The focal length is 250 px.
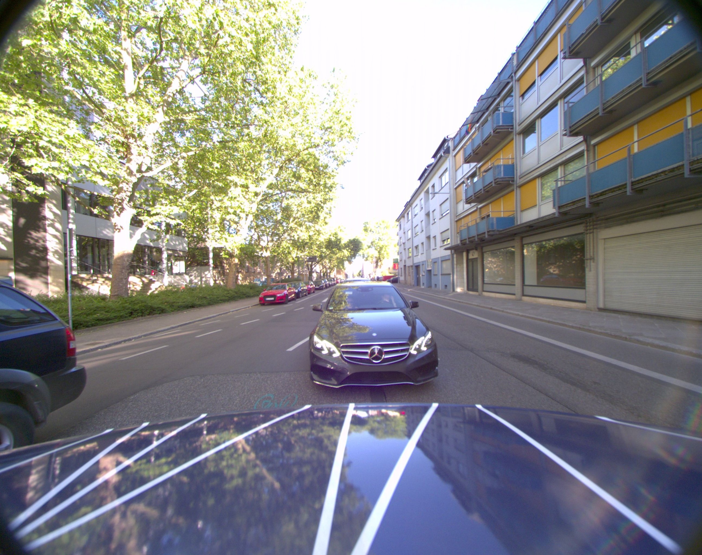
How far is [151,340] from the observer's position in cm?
785

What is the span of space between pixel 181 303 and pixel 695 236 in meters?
18.8

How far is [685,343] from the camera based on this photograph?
540 cm

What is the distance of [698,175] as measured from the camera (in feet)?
17.1

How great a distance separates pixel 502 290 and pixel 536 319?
6.28 m

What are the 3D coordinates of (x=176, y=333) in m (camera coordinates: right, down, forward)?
(-6.24, 1.88, 8.74)

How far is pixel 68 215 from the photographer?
15414 mm

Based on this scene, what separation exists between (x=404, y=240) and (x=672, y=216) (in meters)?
37.7

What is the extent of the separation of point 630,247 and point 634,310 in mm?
1999

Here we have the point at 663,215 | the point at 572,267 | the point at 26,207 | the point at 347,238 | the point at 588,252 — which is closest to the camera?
the point at 663,215

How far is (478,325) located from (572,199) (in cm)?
515

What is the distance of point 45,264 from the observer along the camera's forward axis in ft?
43.8

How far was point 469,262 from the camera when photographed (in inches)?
738

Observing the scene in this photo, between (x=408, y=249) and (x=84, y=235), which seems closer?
(x=84, y=235)

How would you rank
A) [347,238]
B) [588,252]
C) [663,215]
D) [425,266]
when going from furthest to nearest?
[347,238]
[425,266]
[588,252]
[663,215]

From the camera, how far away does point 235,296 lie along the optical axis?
17.8 metres

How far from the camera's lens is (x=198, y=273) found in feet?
134

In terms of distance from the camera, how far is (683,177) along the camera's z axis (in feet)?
17.7

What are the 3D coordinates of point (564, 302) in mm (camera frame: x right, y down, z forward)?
(8864, 945, 10302)

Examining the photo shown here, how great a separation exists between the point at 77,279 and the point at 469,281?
26226mm

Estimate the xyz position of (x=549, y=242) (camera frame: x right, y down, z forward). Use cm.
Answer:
(881, -168, 1103)

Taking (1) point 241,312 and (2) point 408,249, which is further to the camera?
(2) point 408,249

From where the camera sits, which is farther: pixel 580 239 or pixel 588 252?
pixel 580 239
